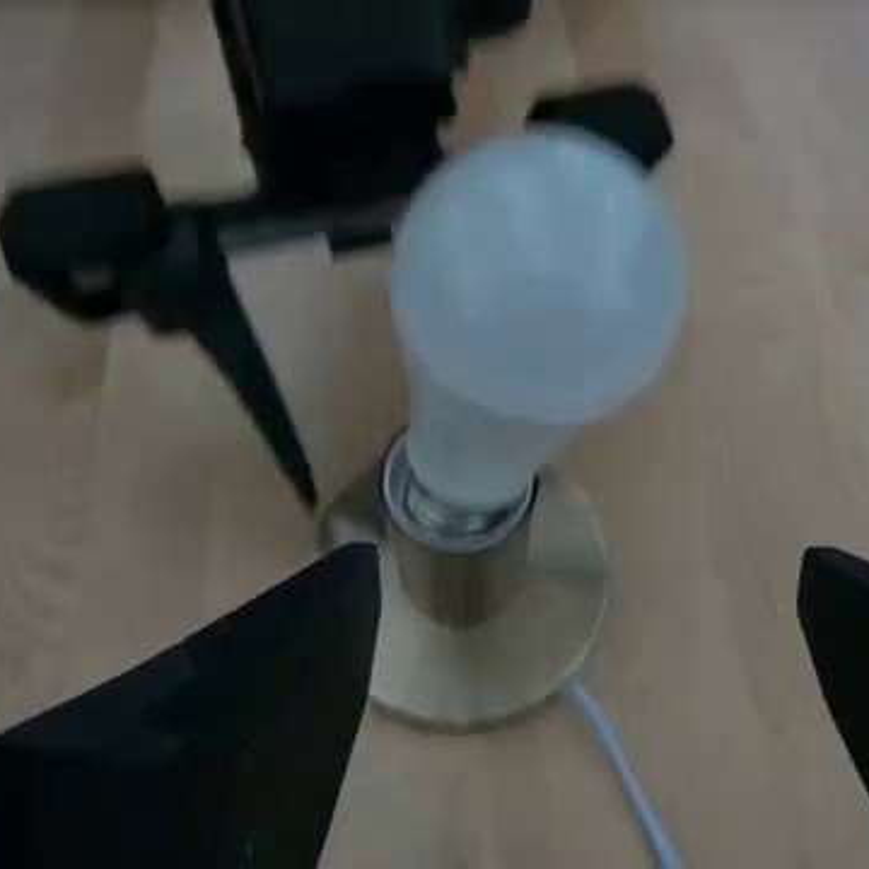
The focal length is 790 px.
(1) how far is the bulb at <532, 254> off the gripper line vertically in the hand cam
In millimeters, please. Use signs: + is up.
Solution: 38
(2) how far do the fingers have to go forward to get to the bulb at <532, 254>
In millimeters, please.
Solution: 43
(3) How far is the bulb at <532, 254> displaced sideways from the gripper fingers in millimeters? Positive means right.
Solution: -7
